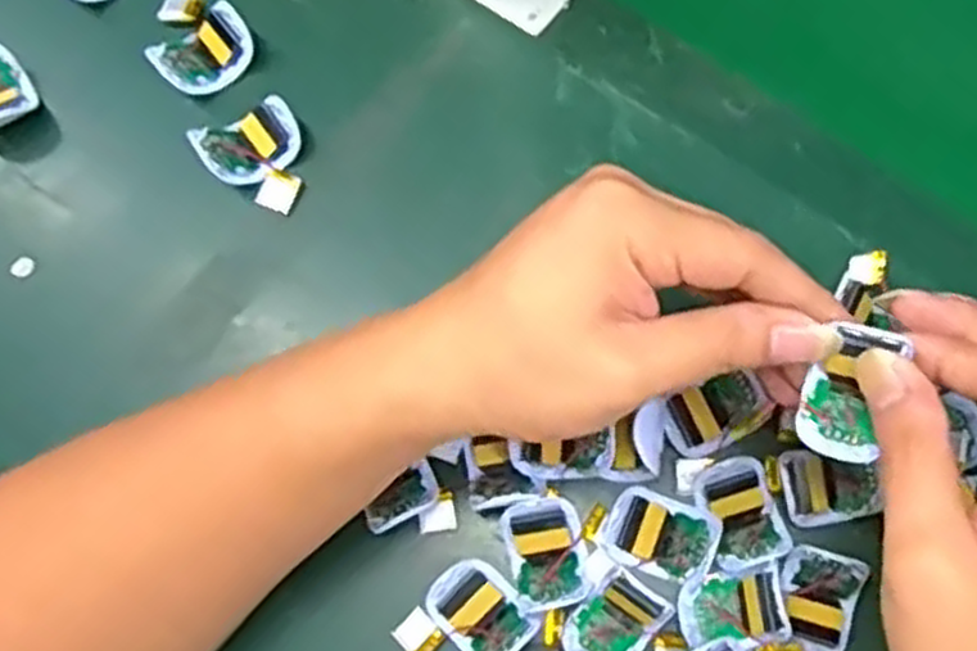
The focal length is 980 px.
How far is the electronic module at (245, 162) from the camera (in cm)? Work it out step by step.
Edges: (243, 115), (287, 216)
True size ≈ 4.8 cm
Size in pixels = √((287 − 243)² + (216 − 115)²) = 110 px
Distance from the camera = focal length × true size ÷ size in pixels = 980 × 4.8 ÷ 110 = 42.8 cm
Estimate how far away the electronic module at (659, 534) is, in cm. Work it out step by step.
Edges: (606, 516), (714, 557)
True size ≈ 4.5 cm
Size in pixels = √((714 − 606)² + (557 − 516)²) = 116 px
Distance from the camera = focal length × true size ÷ size in pixels = 980 × 4.5 ÷ 116 = 38.0 cm
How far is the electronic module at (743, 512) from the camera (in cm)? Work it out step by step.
Edges: (722, 460), (760, 562)
True size ≈ 4.2 cm
Size in pixels = √((760 − 722)² + (562 − 460)²) = 109 px
Distance from the camera = focal length × true size ÷ size in pixels = 980 × 4.2 ÷ 109 = 37.8 cm
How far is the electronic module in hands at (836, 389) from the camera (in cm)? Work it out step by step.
Edges: (873, 326), (827, 458)
True size ≈ 4.4 cm
Size in pixels = √((873 − 827)² + (458 − 326)²) = 140 px
Distance from the camera = focal length × true size ÷ size in pixels = 980 × 4.4 ÷ 140 = 30.8 cm
